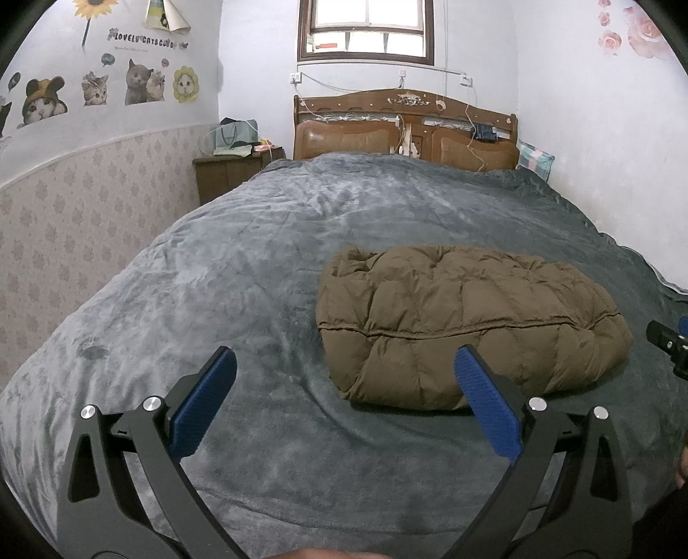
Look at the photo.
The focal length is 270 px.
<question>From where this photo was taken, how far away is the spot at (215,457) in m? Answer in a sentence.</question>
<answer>From the lens, the spot at (215,457) is about 0.23m away.</answer>
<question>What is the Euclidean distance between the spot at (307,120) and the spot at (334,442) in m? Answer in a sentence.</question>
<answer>The 3D distance between the spot at (307,120) and the spot at (334,442) comes to 2.31m.</answer>
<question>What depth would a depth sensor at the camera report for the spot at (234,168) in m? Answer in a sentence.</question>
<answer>The distance from the camera to the spot at (234,168) is 1.83m.</answer>
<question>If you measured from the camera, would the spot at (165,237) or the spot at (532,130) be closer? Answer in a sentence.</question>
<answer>Looking at the spot at (165,237) and the spot at (532,130), what sits nearer the lens is the spot at (165,237).</answer>
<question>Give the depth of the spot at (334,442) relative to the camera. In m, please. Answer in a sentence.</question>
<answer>The estimated depth of the spot at (334,442) from the camera is 0.27m.</answer>
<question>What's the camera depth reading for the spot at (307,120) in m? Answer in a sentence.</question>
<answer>In camera coordinates, the spot at (307,120) has a depth of 1.98m.</answer>
